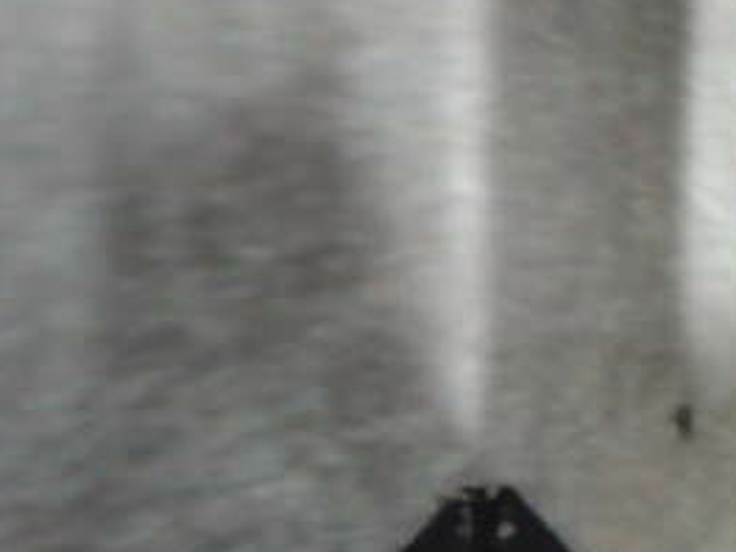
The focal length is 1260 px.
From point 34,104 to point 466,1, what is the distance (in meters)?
0.046

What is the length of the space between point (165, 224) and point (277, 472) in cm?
2.6

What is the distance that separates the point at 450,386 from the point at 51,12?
0.054 metres

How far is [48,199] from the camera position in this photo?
10.6 centimetres

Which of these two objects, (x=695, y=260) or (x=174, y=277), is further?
(x=695, y=260)

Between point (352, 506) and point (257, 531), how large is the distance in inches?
0.42

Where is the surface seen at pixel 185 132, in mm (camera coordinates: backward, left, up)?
(-113, 16, 13)

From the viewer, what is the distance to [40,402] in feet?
0.350

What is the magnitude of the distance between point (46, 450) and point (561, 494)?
6.2 cm

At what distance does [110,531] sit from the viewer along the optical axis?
0.367ft

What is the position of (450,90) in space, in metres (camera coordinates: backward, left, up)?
(-0.129, -0.008, 0.019)

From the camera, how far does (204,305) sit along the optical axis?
0.114 metres

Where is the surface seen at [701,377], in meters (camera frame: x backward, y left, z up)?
(-0.157, -0.042, -0.013)

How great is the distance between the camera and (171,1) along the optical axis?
0.112m

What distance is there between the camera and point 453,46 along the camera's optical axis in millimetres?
129

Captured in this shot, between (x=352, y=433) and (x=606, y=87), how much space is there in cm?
4.9

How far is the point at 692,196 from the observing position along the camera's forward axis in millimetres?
152

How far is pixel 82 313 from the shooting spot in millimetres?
108

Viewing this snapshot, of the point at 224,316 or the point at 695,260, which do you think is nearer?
the point at 224,316

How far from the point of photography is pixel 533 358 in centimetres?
13.9
